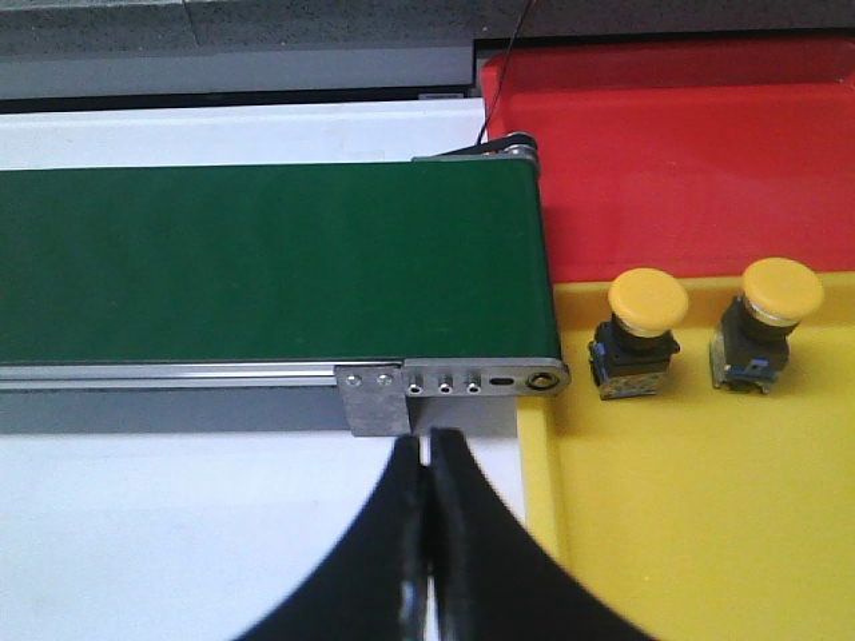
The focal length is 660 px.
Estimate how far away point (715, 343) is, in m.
0.38
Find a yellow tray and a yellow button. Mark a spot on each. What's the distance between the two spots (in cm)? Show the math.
Yellow tray: pixel (696, 501), depth ≈ 33.5 cm
Yellow button: pixel (648, 299), depth ≈ 32.2 cm
Gap in the image plane ≈ 10.6 cm
Depth gap = 33.5 − 32.2 = 1.3 cm
Distance = √(gap in the image plane² + depth gap²) = √(10.6² + 1.3²) = 10.7 cm
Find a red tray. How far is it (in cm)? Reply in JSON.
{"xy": [699, 159], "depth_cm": 50.3}
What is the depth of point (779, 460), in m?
0.35
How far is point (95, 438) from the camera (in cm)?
37.7
